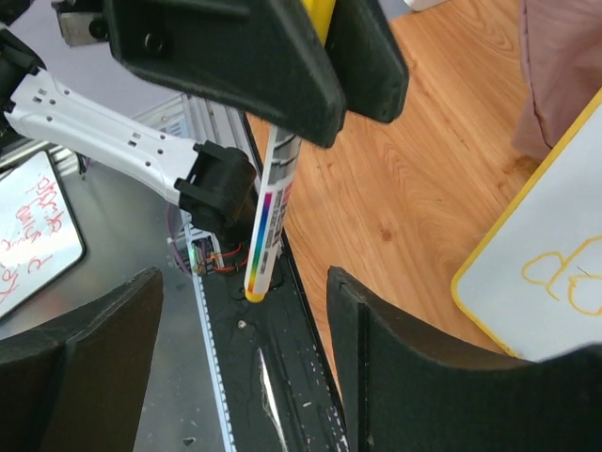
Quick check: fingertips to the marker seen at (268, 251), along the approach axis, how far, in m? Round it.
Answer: 0.01 m from the fingertips.
